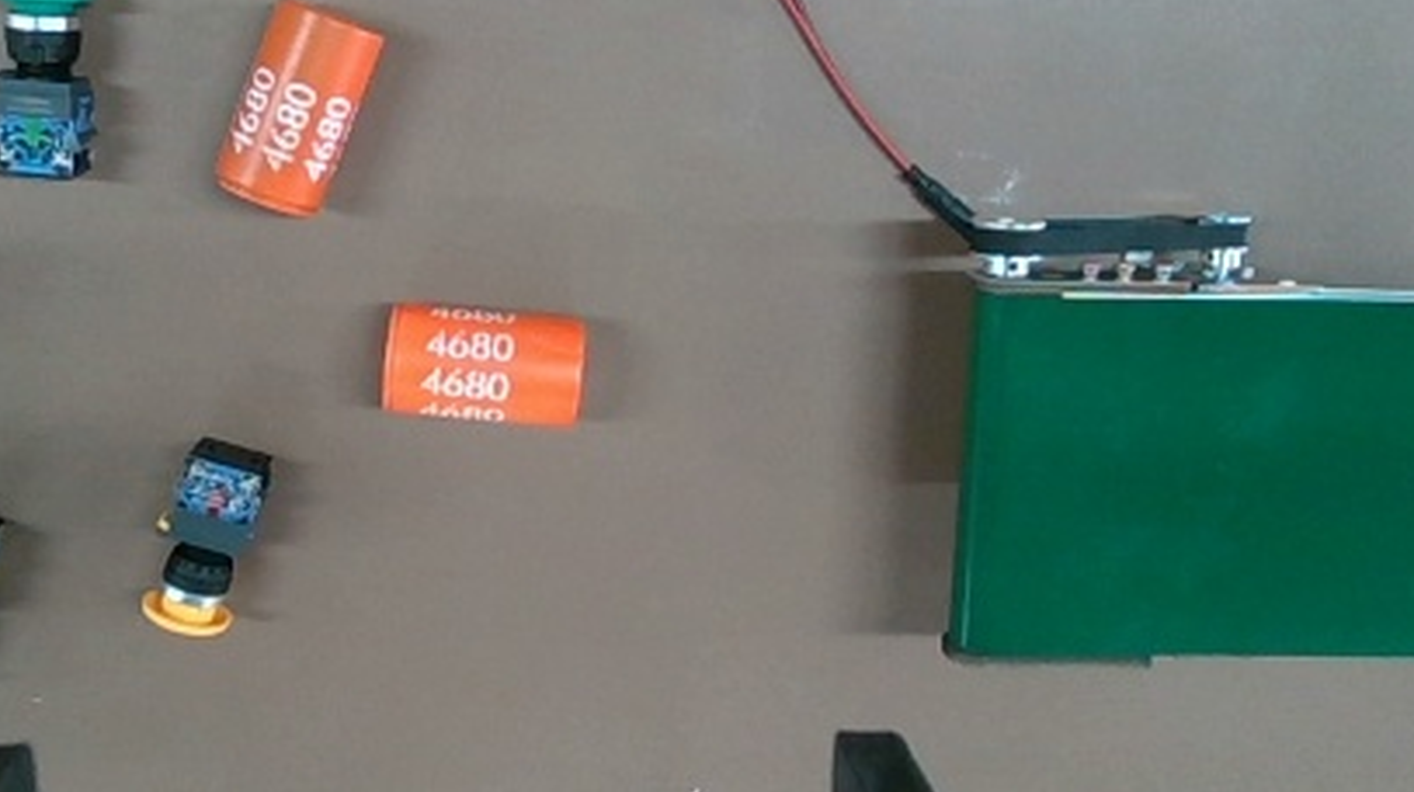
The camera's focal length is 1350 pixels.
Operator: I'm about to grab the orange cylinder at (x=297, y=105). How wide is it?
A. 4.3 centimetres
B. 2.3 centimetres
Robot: A. 4.3 centimetres
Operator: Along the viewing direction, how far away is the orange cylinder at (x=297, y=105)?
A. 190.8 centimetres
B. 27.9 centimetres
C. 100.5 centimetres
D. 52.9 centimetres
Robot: D. 52.9 centimetres
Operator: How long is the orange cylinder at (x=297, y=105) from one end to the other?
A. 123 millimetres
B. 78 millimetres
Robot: B. 78 millimetres
